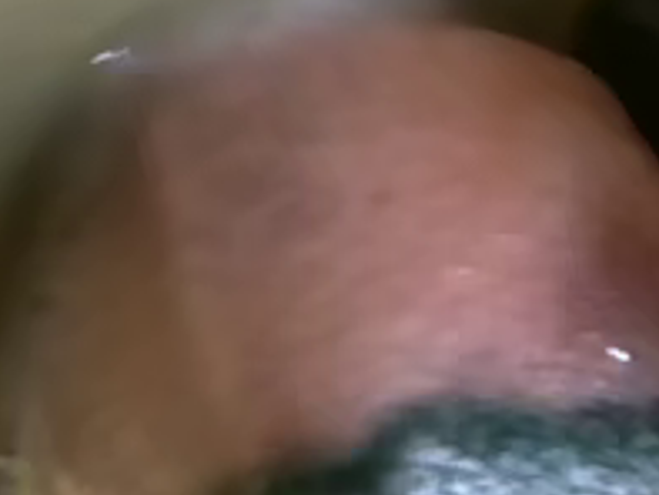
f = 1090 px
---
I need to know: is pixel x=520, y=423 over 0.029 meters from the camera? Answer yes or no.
Yes.
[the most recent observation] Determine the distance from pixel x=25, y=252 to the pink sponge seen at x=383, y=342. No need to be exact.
0.03 meters.
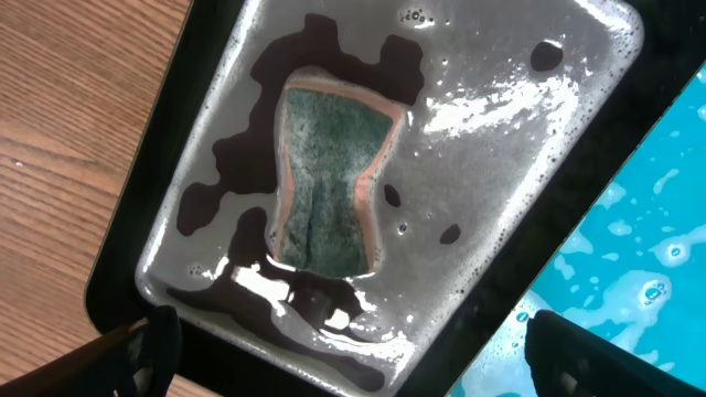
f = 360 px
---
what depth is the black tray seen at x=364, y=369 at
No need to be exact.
0.22 meters.
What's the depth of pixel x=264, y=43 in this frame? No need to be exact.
0.18 meters.
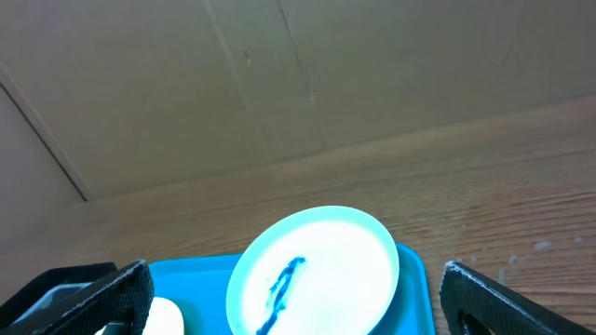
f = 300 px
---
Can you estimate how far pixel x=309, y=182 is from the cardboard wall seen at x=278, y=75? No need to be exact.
0.23 meters.
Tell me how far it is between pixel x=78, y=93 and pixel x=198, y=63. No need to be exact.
0.37 meters.
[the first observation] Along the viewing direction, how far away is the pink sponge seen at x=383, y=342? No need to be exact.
0.07 meters.
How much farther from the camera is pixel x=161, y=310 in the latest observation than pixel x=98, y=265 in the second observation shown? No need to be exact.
0.19 meters.
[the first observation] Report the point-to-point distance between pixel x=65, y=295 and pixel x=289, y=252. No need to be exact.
0.02 meters.
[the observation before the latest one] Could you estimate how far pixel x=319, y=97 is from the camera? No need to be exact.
0.16 meters.
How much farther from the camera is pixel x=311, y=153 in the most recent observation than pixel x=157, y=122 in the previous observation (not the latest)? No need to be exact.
0.51 meters.
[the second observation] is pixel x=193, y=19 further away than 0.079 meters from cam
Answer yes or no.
Yes.
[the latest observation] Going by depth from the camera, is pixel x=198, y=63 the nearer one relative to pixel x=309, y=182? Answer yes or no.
No.
